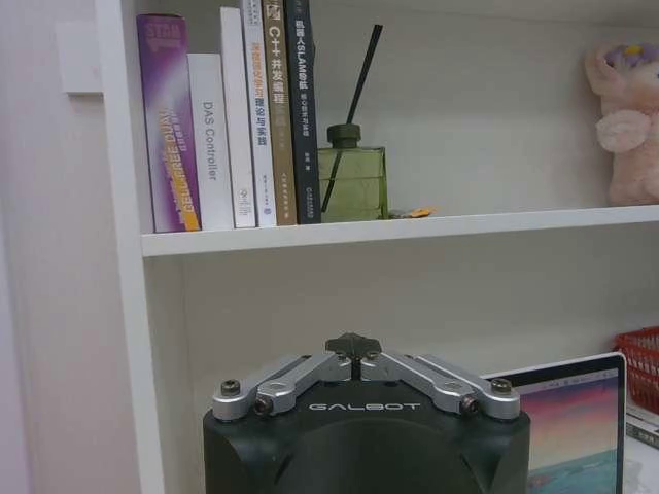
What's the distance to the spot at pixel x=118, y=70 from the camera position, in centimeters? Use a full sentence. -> Looking through the camera, the spot at pixel x=118, y=70 is about 31.3 cm away.
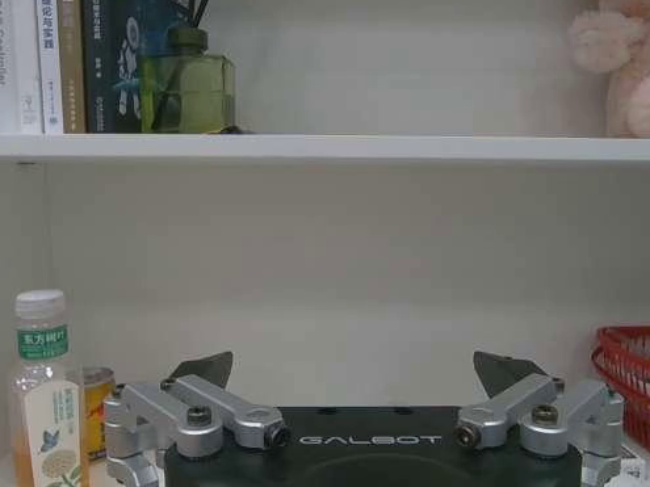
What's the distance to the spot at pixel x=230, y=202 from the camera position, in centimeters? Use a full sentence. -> Looking through the camera, the spot at pixel x=230, y=202 is about 66.8 cm away.
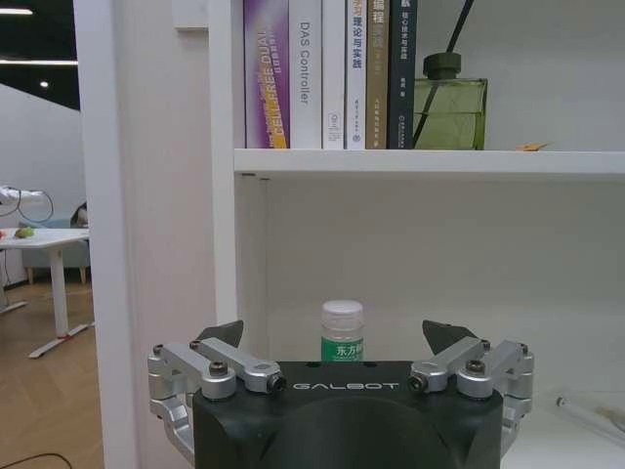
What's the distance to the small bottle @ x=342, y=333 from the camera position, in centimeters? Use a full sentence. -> Looking through the camera, the small bottle @ x=342, y=333 is about 35.3 cm away.
